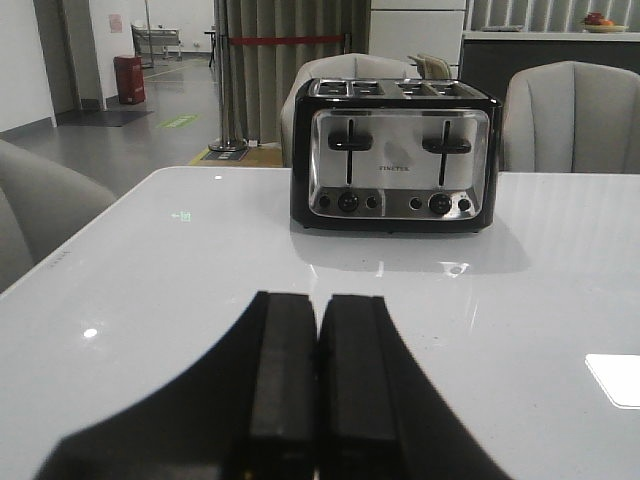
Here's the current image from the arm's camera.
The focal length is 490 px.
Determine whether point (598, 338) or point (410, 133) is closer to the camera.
Point (598, 338).
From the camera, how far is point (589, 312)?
~47.4 centimetres.
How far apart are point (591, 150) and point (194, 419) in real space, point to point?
~147.7 centimetres.
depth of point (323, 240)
~62.3 centimetres.
